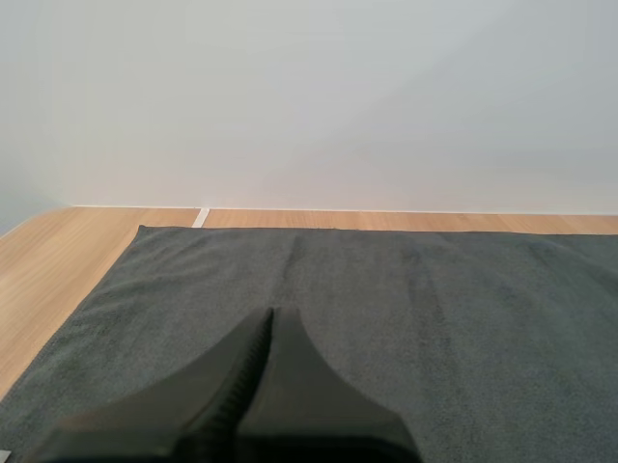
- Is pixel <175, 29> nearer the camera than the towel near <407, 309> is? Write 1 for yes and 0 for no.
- 0
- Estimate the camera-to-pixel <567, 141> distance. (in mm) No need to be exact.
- 444 mm
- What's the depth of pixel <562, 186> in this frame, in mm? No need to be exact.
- 474 mm
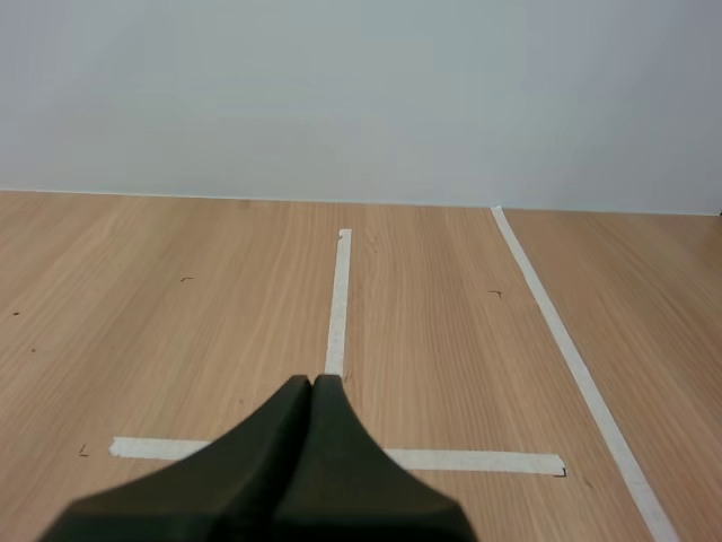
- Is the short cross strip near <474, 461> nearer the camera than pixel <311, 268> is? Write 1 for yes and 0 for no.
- 1
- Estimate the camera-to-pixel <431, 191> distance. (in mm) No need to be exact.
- 473 mm
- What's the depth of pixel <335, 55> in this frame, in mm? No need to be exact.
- 394 mm
